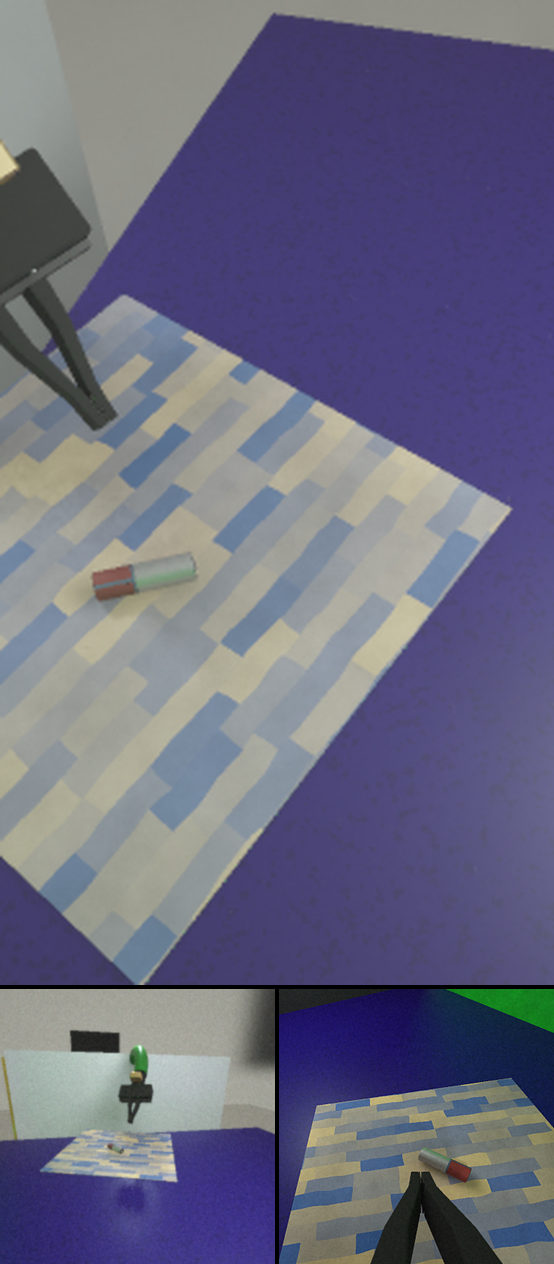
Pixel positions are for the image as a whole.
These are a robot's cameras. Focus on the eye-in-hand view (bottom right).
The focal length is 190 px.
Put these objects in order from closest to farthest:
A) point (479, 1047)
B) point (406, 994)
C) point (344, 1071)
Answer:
point (344, 1071), point (479, 1047), point (406, 994)

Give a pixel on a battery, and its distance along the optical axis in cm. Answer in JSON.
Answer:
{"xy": [444, 1164], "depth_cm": 24.8}

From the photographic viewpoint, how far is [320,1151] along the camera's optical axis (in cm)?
28.7

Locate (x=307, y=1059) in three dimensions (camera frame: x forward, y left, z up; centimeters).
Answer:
(47.0, 28.5, 17.5)

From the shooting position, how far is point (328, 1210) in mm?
231

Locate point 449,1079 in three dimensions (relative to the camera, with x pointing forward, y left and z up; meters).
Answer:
(0.398, -0.070, 0.099)

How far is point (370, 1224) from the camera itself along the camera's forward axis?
0.220 m

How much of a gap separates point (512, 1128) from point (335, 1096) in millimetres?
333

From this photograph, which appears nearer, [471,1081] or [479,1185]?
[479,1185]

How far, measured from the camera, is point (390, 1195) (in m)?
0.242

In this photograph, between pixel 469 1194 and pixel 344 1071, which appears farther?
pixel 344 1071

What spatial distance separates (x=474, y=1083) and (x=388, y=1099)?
178 mm

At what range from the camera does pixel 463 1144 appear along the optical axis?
0.291 m

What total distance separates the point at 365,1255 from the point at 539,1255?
183 millimetres

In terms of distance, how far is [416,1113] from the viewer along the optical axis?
33.5 centimetres

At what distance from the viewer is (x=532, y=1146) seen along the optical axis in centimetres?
28.6

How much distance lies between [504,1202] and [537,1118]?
6.57 inches

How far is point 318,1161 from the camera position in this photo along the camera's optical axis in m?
0.276
